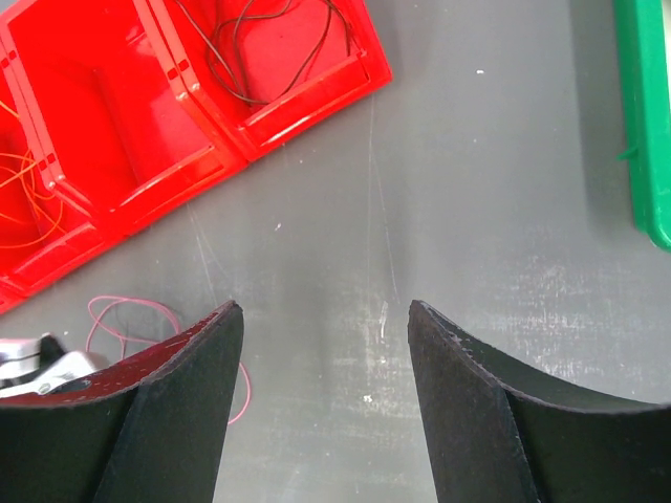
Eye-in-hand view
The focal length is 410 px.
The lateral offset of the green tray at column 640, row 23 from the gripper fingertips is 0.164 m to the right.
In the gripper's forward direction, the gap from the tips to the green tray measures 0.149 m.
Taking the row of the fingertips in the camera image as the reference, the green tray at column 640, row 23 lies above it.
